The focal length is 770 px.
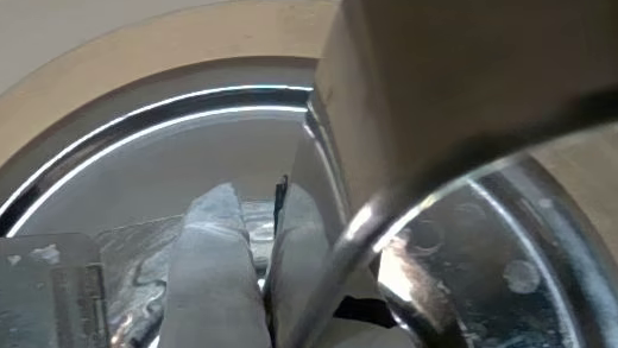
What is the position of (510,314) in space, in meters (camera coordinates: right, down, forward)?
(0.065, 0.046, 0.259)

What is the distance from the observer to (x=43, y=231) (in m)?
0.255

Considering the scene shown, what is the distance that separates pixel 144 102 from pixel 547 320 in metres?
0.155

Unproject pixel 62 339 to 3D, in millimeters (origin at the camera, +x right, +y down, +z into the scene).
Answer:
(-76, 51, 226)

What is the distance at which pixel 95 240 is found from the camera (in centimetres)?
25.2

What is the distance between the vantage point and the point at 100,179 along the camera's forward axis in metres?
0.264

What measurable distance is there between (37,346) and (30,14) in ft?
0.460

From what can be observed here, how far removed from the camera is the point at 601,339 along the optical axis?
0.253 meters

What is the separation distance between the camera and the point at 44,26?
0.295m

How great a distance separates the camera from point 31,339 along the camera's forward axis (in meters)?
0.222

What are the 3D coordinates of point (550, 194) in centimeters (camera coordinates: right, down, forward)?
(7.8, 0.7, 26.4)

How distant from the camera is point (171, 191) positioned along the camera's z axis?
0.263 metres

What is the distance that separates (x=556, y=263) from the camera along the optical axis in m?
0.261

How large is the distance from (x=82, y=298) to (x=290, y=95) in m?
0.100

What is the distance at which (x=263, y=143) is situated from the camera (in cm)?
27.0
